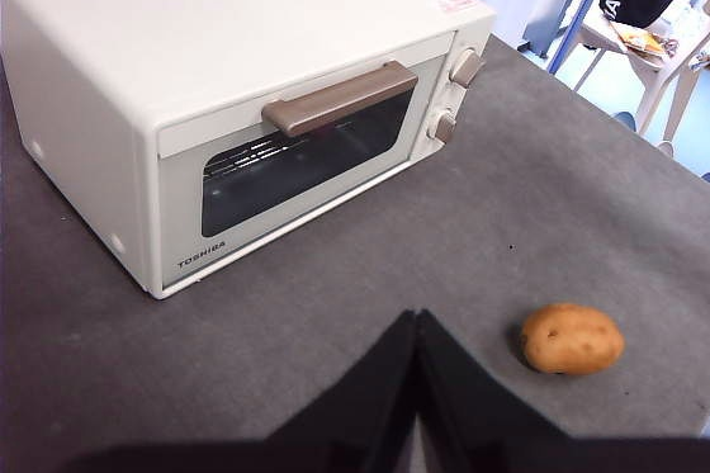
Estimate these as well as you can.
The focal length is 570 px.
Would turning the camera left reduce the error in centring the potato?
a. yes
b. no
b

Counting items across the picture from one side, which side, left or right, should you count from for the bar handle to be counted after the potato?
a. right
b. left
a

